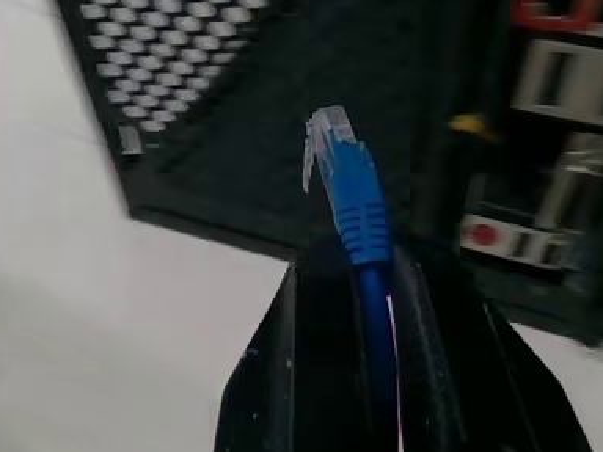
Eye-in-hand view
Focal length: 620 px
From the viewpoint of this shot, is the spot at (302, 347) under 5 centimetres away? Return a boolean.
False
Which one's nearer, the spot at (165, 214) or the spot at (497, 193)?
spot at (497, 193)
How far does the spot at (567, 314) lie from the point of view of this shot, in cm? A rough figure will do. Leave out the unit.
21
